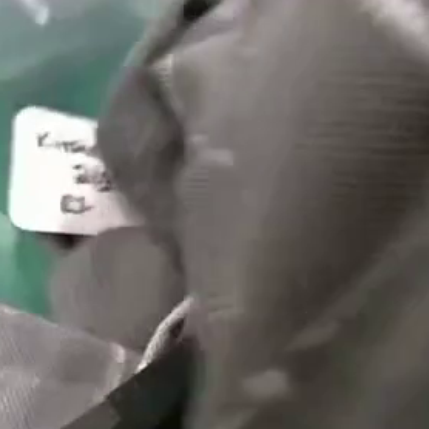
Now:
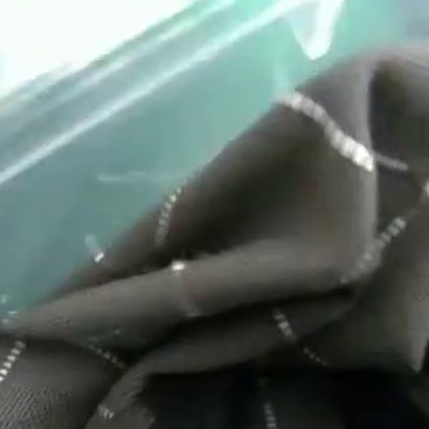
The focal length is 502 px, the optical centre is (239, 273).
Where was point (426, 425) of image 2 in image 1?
on the gripper
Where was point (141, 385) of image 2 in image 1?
on the gripper
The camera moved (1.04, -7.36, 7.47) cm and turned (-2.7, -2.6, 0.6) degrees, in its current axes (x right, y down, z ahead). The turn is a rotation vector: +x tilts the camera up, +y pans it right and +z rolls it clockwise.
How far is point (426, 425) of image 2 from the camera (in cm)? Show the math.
Same point in image 1: it moves with the camera, so can't triangulate
Estimated depth ≈ 7.3 cm
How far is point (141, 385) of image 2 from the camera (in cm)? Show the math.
Same point in image 1: it moves with the camera, so can't triangulate
Estimated depth ≈ 8.0 cm
